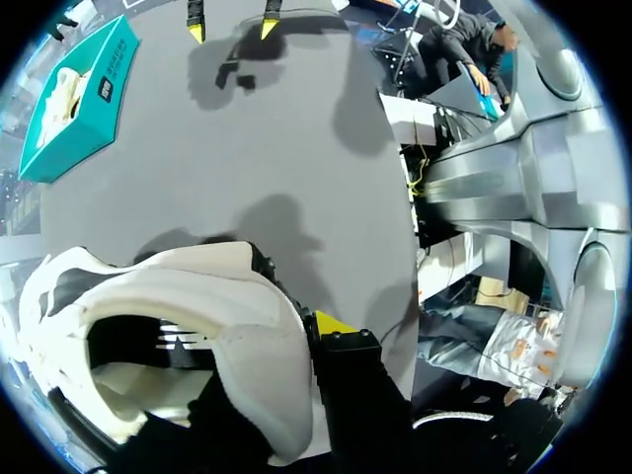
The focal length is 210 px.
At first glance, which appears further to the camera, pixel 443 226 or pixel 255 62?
pixel 443 226

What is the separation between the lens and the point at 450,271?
2.456 feet

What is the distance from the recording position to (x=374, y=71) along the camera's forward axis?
1226mm

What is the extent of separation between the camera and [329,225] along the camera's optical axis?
0.378m

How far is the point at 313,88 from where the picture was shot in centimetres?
35.8

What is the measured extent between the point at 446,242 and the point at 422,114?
555 mm

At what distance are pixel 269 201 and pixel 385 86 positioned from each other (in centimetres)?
158.6

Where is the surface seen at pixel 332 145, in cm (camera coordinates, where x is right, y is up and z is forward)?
(4.5, 17.4, 37.3)

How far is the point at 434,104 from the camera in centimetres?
71.2

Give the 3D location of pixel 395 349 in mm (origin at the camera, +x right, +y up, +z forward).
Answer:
(216, -281, 435)

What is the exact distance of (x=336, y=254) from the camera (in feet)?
1.259

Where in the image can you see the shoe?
(212, 286)

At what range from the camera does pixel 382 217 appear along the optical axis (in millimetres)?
405

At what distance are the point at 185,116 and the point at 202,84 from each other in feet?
0.270

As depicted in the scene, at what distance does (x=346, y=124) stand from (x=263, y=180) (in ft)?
0.669

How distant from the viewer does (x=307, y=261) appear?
371 millimetres

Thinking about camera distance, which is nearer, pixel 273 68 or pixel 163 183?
pixel 163 183
